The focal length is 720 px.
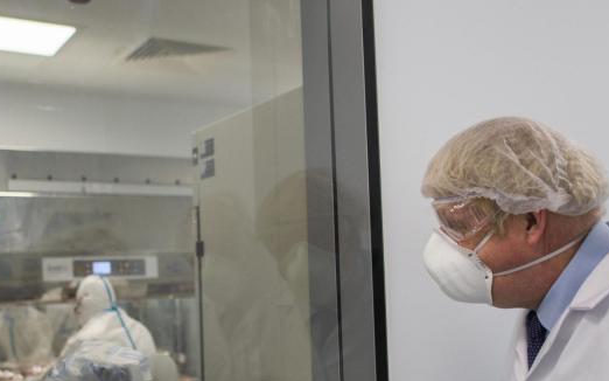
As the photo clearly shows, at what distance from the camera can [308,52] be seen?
57.4 inches

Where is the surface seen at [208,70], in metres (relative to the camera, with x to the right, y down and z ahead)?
(-0.24, -0.29, 1.76)

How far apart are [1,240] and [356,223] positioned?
0.99m

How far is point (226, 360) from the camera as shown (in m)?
1.75

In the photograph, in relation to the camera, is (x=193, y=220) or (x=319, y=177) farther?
(x=193, y=220)

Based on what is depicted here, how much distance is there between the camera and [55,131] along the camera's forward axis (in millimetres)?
1824

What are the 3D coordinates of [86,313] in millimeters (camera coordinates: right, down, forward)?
(-700, 396, 2254)

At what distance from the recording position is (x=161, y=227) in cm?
252

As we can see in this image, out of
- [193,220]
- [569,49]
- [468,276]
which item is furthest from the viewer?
[193,220]

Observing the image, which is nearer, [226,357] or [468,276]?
[468,276]

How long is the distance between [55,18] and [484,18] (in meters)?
1.01

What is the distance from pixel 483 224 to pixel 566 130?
564 millimetres

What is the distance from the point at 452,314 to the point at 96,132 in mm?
1025

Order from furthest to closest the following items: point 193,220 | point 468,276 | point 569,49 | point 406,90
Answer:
point 193,220, point 569,49, point 406,90, point 468,276

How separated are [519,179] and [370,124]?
31 centimetres

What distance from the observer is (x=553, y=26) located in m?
1.65

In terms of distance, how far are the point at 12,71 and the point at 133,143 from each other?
0.43 meters

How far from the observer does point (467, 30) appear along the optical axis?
59.8 inches

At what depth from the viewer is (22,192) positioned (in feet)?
5.61

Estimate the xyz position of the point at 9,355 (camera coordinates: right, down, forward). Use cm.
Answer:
(-89, 50, 209)

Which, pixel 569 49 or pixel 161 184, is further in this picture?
pixel 161 184

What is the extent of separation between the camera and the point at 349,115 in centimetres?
137

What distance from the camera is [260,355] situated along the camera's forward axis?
1609 millimetres
